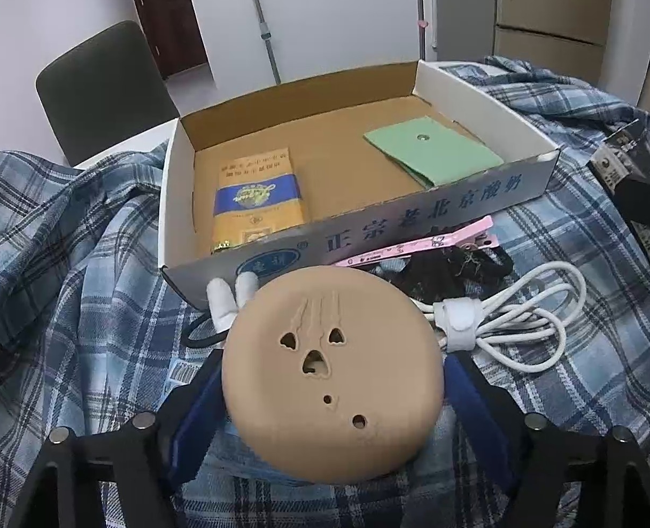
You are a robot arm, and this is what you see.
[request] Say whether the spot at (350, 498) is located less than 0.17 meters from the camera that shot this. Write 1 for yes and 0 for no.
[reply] 1
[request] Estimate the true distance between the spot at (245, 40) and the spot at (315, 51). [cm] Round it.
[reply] Roughly 29 centimeters.
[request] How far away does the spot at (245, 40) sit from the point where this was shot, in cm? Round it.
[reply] It's 104 centimeters away.
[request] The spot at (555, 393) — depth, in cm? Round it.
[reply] 11 centimeters or so.
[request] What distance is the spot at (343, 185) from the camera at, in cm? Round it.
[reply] Close to 22 centimeters.
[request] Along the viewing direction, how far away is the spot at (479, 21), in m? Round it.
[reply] Approximately 0.76 meters.
